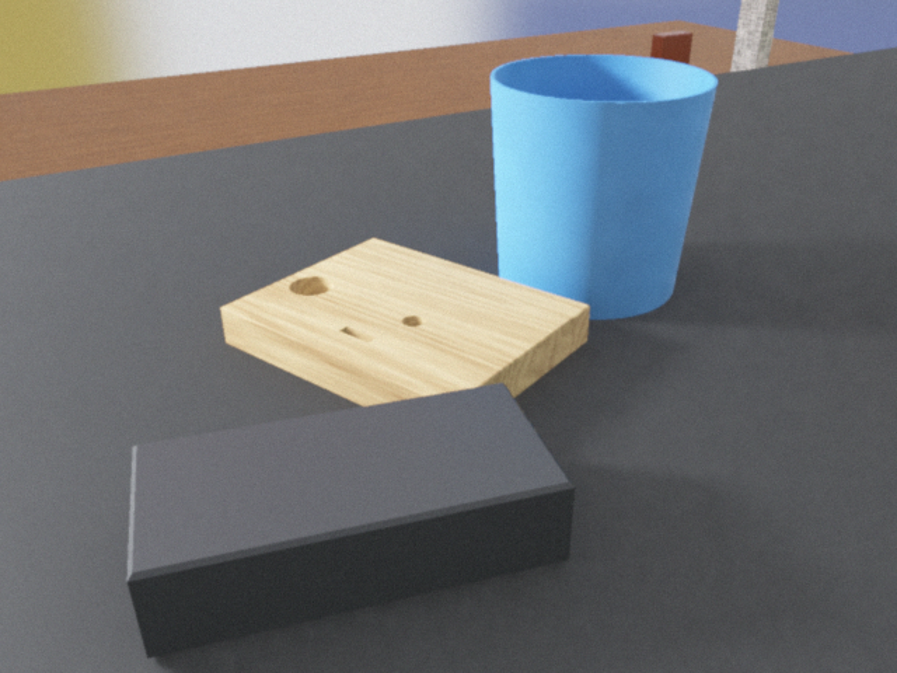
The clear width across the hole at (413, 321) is 0.9 cm.
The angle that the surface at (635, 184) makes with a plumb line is 4 degrees.
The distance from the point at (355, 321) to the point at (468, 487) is 12.4 cm.
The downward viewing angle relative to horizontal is 29 degrees.
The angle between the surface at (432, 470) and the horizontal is 0 degrees.
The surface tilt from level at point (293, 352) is 90 degrees.
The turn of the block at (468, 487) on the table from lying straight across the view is 17 degrees.
